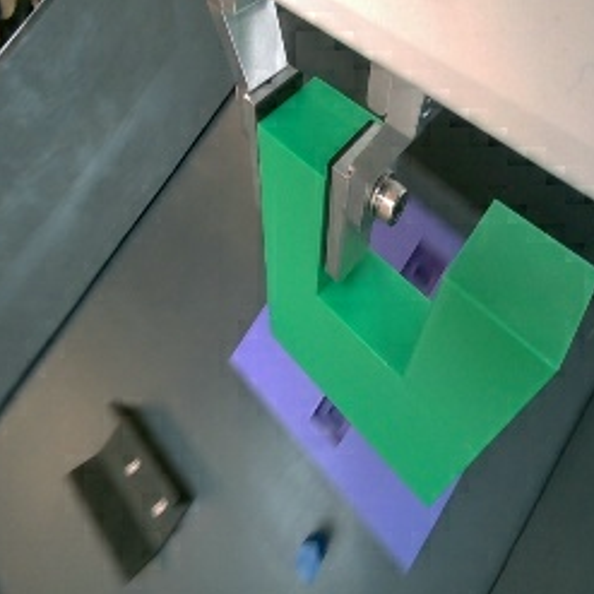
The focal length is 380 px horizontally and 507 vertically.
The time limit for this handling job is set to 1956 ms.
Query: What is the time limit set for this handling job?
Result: 1956 ms
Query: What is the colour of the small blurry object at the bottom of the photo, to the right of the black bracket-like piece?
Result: Blue
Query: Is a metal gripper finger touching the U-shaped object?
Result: Yes, a metal gripper finger is against the U-shaped object.
Query: Of the two, the purple board @ x=385, y=503 and the spot @ x=309, y=157, which is closest to the camera?
Result: The spot @ x=309, y=157.
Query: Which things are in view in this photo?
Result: Green U-shaped block, purple board, metal gripper fingers, black angled bracket, small blue object, grey surface
Query: Camera-to-block @ x=395, y=354 range? [m] A rough figure will do.
Result: 0.14 m.
